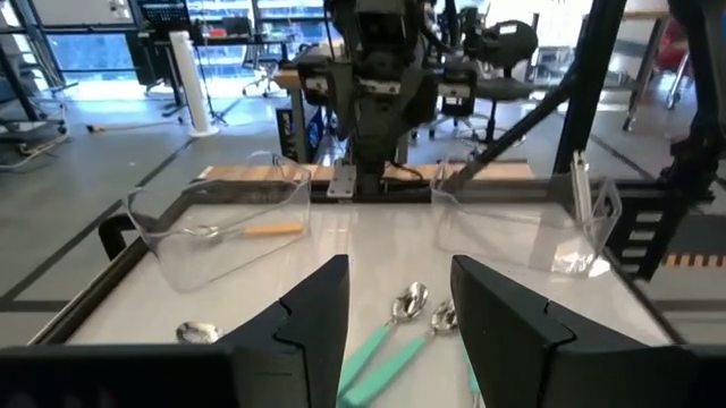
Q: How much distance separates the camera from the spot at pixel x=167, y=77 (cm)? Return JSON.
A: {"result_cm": 417.2}
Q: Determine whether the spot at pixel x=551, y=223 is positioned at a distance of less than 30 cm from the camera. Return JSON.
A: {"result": false}
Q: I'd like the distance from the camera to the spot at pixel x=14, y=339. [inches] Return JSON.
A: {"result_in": 57.7}
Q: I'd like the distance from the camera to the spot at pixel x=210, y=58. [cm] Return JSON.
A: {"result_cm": 400.3}
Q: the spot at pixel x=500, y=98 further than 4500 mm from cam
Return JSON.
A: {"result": false}
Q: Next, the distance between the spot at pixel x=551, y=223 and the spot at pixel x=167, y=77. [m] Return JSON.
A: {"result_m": 4.653}
